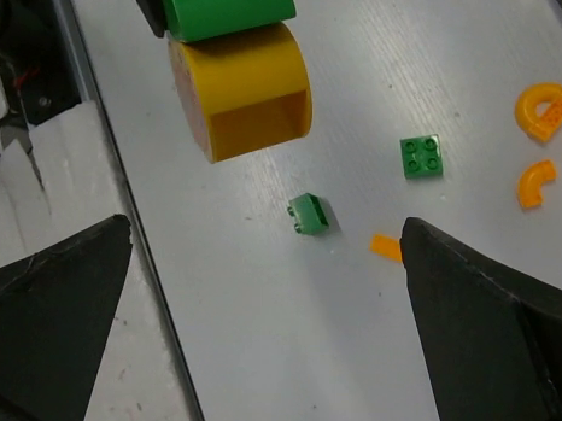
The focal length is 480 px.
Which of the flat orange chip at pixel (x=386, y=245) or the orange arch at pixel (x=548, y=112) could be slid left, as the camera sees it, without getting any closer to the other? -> the flat orange chip
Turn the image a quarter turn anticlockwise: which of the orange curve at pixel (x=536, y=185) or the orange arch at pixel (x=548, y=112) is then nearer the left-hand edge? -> the orange arch
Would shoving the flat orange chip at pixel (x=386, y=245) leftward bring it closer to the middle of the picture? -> yes
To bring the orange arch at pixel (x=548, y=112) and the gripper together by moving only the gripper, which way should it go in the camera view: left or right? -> right
